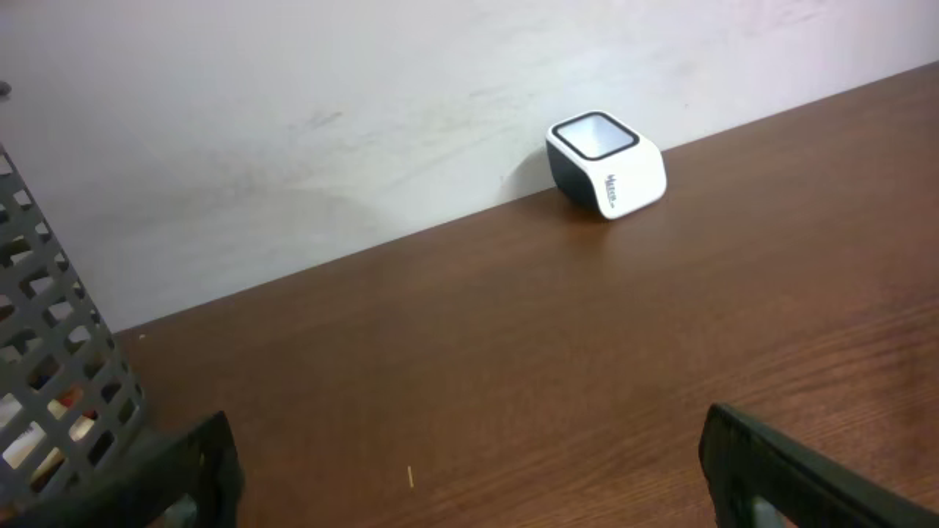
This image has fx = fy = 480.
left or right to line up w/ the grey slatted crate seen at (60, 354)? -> left
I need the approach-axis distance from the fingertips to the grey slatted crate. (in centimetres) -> 17.9 cm
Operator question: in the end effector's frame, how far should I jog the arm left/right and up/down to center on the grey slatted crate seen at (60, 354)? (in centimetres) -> 26.8 cm left; 11.5 cm down
